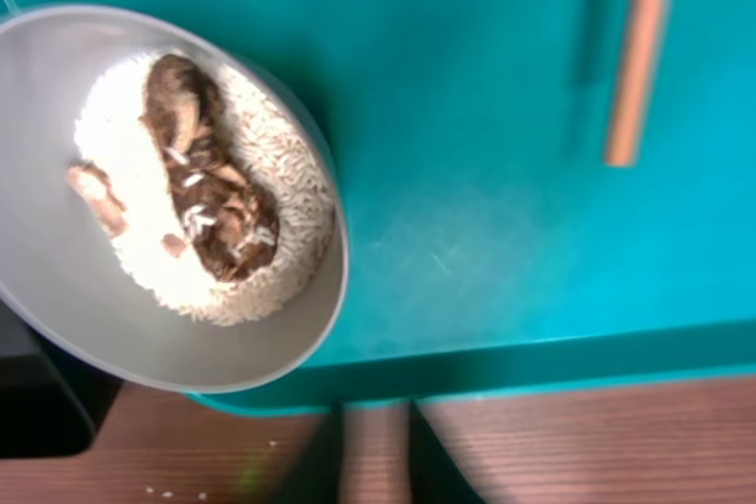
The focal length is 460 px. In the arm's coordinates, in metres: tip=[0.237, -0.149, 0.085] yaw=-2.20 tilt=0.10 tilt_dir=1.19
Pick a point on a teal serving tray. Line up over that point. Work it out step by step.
Teal serving tray: pixel (557, 272)
Going straight down, the gripper lands at: (397, 235)
Gap right in the picture ≈ 0.062 m
Gap up in the picture ≈ -0.012 m
Picture right, in the arm's axes = (cos(yaw), sin(yaw)) = (cos(-2.20), sin(-2.20)) = (-0.589, -0.808)
Picture up, in the arm's axes = (-sin(yaw), cos(yaw)) = (0.808, -0.589)
Move = gap right · picture right + gap up · picture up = 0.062 · (-0.589, -0.808) + (-0.012) · (0.808, -0.589) = (-0.046, -0.043) m
Goal = tip + move = (0.237, -0.149) + (-0.046, -0.043) = (0.191, -0.192) m
Distance to move = √((-0.046)² + (-0.043)²) = 0.063 m
Lined up already (within 0.02 m)? 0.063 ≥ 0.02, so no
